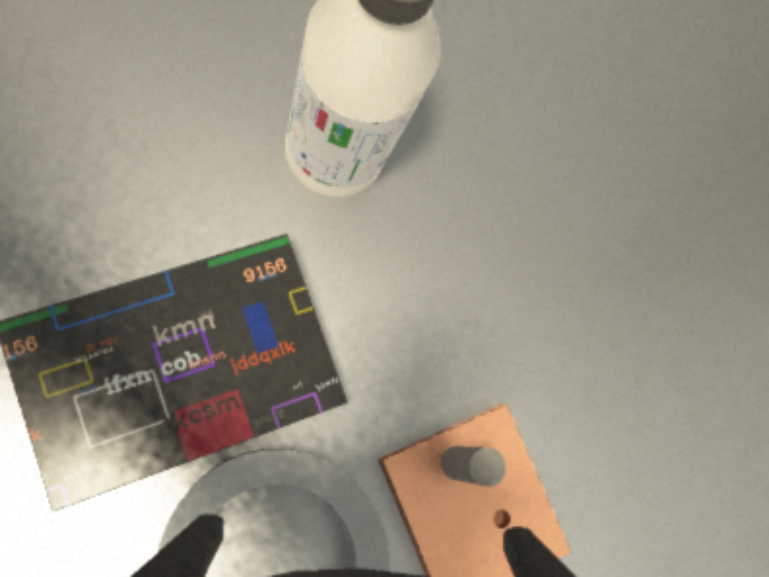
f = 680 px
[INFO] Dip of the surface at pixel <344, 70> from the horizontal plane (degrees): 64
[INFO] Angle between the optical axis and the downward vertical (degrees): 17
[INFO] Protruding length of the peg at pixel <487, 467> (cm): 4.4
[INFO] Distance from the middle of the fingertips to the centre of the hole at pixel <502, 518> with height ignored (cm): 10.9
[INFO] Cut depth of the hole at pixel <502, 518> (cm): 0.9
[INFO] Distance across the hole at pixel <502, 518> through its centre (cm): 0.9
